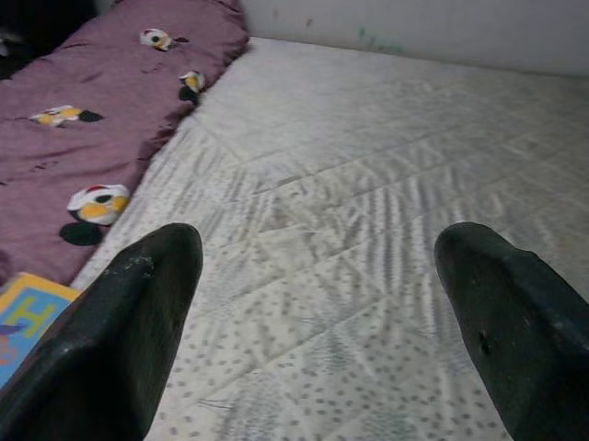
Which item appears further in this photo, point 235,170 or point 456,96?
point 456,96

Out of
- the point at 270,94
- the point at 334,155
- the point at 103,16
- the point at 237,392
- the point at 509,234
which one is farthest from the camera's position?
the point at 103,16

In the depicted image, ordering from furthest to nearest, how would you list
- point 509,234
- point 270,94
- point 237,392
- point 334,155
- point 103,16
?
point 103,16
point 270,94
point 334,155
point 509,234
point 237,392

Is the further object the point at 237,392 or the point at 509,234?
the point at 509,234

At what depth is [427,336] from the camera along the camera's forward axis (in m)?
0.463

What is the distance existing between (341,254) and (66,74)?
2.681ft

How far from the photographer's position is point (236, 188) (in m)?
0.657

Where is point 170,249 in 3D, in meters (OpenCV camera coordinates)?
(-0.027, 0.006, 0.080)

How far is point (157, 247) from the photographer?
77 millimetres

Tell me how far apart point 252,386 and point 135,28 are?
3.554 feet

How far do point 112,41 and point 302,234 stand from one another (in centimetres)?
85.8

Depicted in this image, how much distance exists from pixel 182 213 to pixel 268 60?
707 millimetres

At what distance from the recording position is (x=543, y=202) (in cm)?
69.3

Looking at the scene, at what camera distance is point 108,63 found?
3.100 ft

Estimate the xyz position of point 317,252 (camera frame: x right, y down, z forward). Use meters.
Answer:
(0.031, 0.046, 0.557)

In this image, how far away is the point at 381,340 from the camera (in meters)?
0.455

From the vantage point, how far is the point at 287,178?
2.256 ft

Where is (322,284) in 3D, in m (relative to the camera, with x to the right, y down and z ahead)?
(0.034, 0.086, 0.512)

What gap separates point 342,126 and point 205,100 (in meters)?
0.335

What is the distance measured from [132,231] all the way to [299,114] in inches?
19.13

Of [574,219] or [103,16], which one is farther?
[103,16]

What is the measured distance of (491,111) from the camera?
970 mm

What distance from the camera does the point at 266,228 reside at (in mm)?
587
